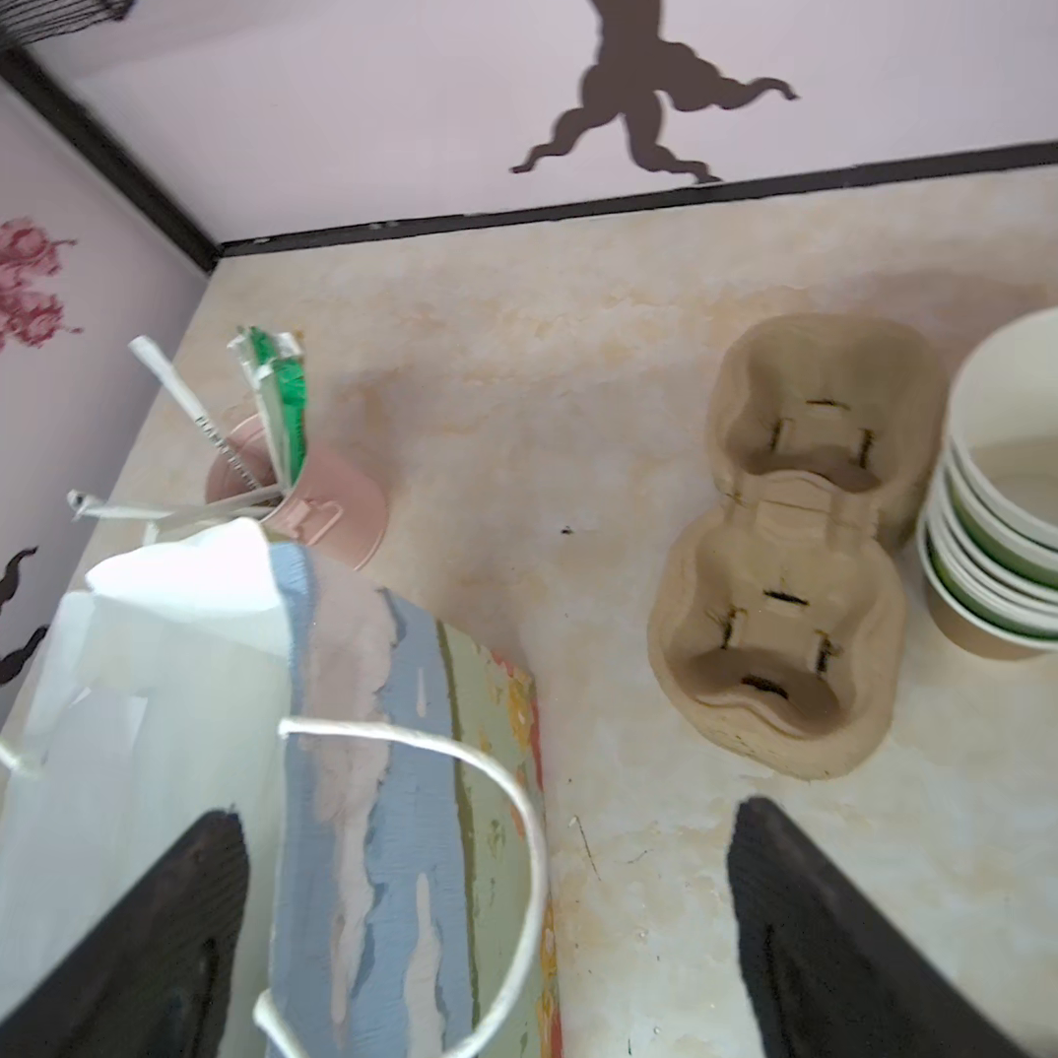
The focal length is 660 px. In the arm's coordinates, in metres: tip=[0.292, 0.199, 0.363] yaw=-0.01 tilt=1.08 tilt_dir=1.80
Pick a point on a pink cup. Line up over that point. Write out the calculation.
Pink cup: pixel (329, 511)
Spot straight below the gripper: (733, 886)
Error right in the picture ≈ -0.235 m
Error up in the picture ≈ 0.229 m
Picture right, in the arm's axes = (cos(yaw), sin(yaw)) = (cos(-0.01), sin(-0.01)) = (1.000, -0.010)
Picture up, in the arm's axes = (-sin(yaw), cos(yaw)) = (0.010, 1.000)
Move = error right × picture right + error up × picture up = -0.235 × (1.000, -0.010) + 0.229 × (0.010, 1.000) = (-0.233, 0.231) m
Goal = tip + move = (0.292, 0.199) + (-0.233, 0.231) = (0.059, 0.430) m
Length of the move = √((-0.233)² + 0.231²) = 0.328 m
Lined up before moving (within 0.02 m)? 0.328 ≥ 0.02, so no
